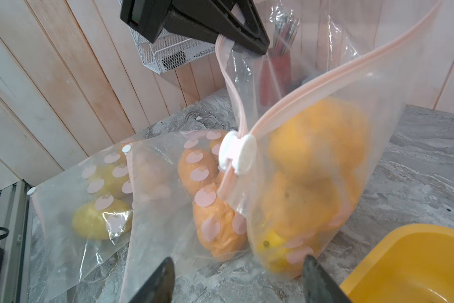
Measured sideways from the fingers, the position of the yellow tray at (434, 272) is 18.1 cm to the right.
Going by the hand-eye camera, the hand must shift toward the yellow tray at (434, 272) down.
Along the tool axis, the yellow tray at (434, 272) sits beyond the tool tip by 6.3 cm.
